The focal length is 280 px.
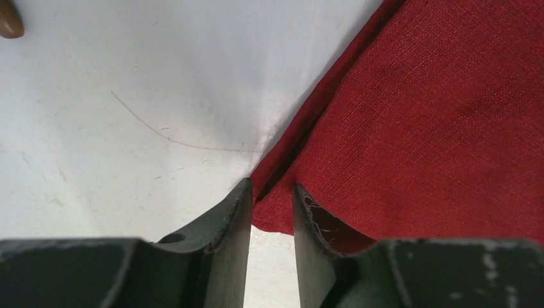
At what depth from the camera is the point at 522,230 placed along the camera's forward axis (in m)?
0.189

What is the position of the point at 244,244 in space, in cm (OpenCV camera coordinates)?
(-1.2, 3.6, 10.9)

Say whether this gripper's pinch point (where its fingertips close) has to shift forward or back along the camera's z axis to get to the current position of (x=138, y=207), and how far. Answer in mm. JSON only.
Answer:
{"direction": "forward", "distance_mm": 39}

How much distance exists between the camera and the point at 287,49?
117 mm

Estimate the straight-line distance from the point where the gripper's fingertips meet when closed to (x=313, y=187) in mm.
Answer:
28

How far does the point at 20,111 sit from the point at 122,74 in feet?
0.212

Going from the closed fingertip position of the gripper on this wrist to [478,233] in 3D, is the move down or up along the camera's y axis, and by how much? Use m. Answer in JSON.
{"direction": "down", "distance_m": 0.038}

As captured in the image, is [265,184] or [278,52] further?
[265,184]

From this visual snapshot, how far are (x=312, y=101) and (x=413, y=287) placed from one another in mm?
109

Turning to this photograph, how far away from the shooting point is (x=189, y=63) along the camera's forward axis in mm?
122

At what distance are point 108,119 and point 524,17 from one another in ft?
0.620

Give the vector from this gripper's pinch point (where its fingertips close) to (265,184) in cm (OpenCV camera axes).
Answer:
(-0.3, 0.0, 1.7)

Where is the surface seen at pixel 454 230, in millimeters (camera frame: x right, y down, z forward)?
(127, 53, 192)

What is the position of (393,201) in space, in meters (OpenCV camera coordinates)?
(0.076, 0.029, 0.173)

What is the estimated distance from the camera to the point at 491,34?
11.0 cm

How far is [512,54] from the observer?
4.51 inches

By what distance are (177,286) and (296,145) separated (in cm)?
11.0

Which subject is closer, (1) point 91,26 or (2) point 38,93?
(1) point 91,26

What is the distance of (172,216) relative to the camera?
194 millimetres

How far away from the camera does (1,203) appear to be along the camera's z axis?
191 mm

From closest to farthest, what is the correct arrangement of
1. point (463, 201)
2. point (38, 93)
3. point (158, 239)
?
point (38, 93) → point (463, 201) → point (158, 239)

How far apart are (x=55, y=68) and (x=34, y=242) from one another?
0.417 ft

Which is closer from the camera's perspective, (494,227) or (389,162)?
(389,162)

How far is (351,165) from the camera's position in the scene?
15.2 cm

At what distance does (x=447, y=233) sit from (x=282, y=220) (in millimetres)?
118

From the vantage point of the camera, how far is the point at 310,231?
82mm

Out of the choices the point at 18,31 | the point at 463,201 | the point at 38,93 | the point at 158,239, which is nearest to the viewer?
the point at 18,31
